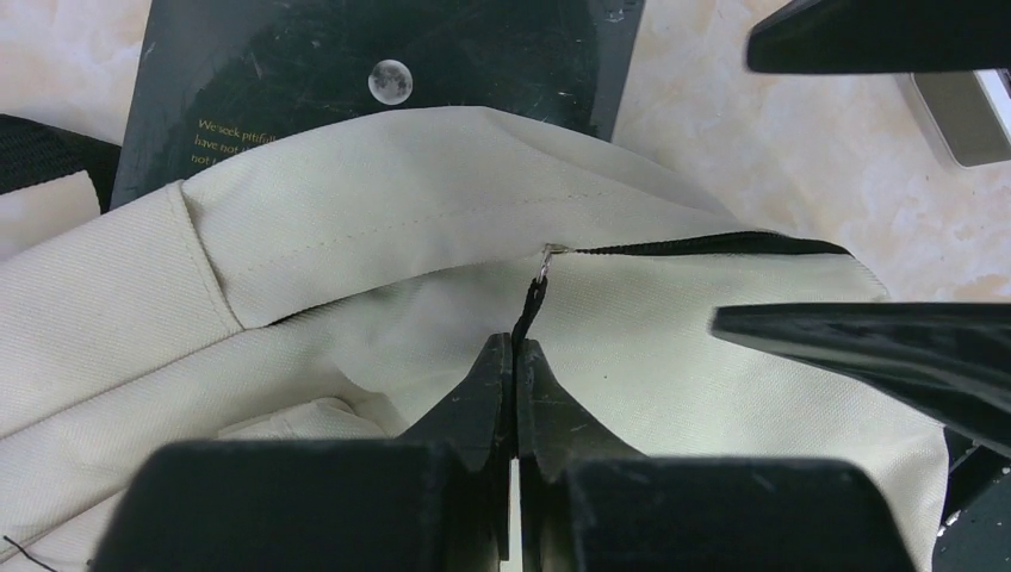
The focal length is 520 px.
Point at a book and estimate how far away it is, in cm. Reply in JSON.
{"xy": [261, 70], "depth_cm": 15.9}
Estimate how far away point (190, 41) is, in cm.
15.5
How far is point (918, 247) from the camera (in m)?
0.245
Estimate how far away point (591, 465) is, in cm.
3.3
